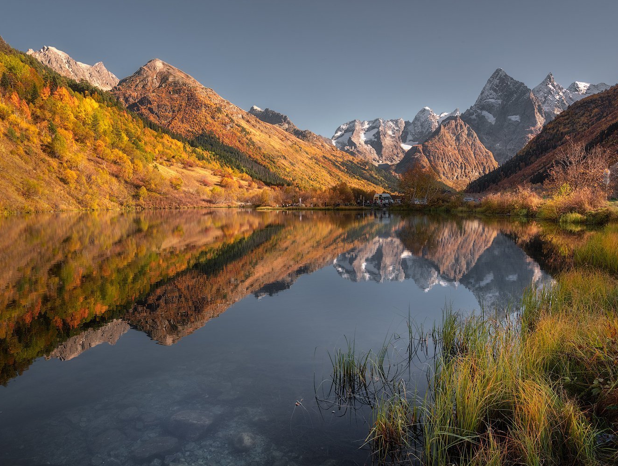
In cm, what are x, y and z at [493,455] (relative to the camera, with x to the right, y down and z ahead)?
(239, 288, 447)

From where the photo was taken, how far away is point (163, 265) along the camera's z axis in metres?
21.6

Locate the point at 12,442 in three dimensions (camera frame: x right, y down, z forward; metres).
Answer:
(-4.91, 3.47, 5.88)

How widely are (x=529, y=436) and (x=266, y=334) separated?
7.90 metres

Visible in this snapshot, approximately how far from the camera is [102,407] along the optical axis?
7041mm

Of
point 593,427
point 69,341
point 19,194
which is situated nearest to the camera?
point 593,427

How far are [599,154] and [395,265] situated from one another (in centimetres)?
5709

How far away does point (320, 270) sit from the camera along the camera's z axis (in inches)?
898

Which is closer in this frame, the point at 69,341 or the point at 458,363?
the point at 458,363

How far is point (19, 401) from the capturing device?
718cm

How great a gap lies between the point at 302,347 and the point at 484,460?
6.12 m

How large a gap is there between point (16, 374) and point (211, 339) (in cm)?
463

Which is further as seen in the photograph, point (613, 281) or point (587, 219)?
point (587, 219)

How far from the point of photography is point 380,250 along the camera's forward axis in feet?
99.0

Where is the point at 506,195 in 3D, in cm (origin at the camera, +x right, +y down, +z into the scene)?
(4309, -811, 7555)

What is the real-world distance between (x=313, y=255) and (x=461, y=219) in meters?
50.4

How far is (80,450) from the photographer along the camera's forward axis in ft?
18.8

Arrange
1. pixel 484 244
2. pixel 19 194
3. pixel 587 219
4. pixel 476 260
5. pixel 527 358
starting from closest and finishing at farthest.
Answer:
1. pixel 527 358
2. pixel 476 260
3. pixel 484 244
4. pixel 587 219
5. pixel 19 194

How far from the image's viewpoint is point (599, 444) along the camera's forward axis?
187 inches

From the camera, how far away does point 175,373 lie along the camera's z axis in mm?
8568

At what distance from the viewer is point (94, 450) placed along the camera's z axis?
5723 mm

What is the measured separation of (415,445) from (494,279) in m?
15.5

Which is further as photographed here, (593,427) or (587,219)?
(587,219)
